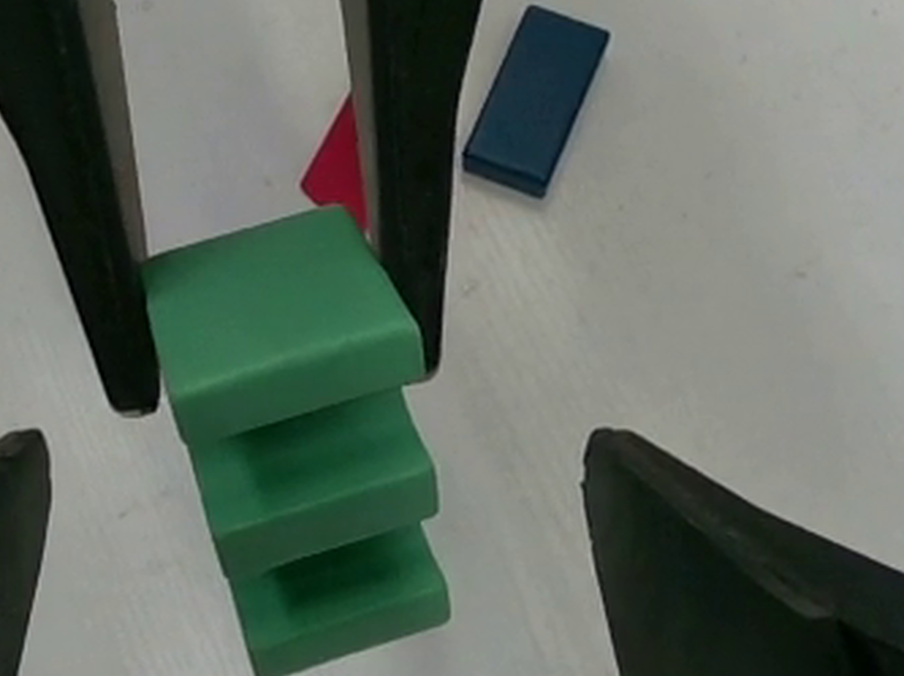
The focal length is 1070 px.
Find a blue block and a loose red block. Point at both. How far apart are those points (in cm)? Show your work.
Blue block: pixel (538, 99), depth ≈ 34.9 cm
Loose red block: pixel (332, 156), depth ≈ 36.0 cm
Gap across the image ≈ 7.0 cm
Depth gap = 36.0 − 34.9 = 1.1 cm
Distance = √(gap across the image² + depth gap²) = √(7.0² + 1.1²) = 7.1 cm
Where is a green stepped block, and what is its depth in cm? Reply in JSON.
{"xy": [286, 332], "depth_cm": 13.4}
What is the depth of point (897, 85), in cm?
34.9
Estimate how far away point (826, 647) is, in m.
0.08
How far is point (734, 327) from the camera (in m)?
0.33
